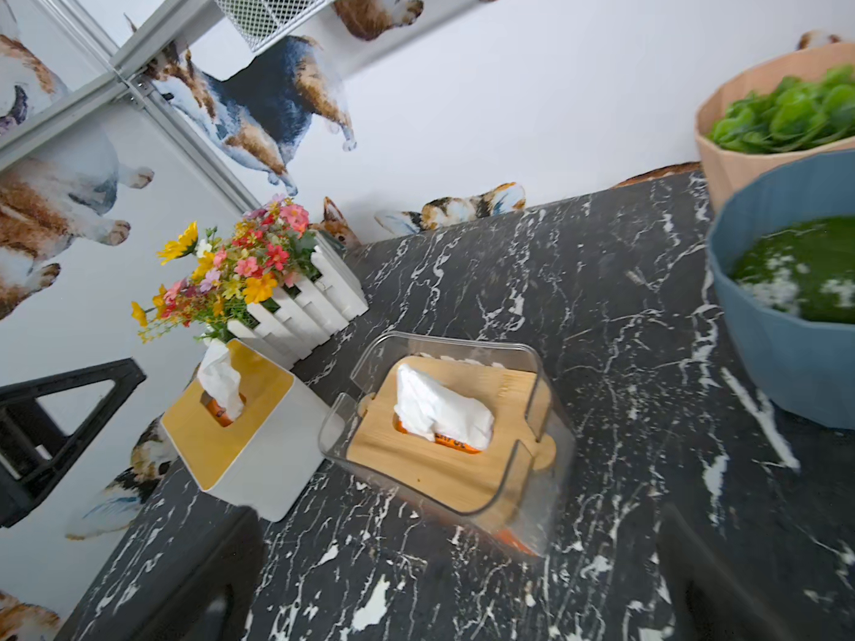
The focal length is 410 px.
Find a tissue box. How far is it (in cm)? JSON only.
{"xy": [252, 461], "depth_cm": 42.1}
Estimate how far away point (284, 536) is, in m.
0.443
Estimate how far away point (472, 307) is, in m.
0.536
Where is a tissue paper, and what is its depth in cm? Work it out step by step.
Position in the image: (431, 410)
Opposite edges: (397, 393), (490, 439)
Size in the image = √((490 − 397)² + (439 − 393)²) = 104 px
Actual size ≈ 7.9 cm
Distance from the camera = focal length × actual size ÷ size in the image = 410 × 7.9 ÷ 104 = 31.1 cm
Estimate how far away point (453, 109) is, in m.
0.592
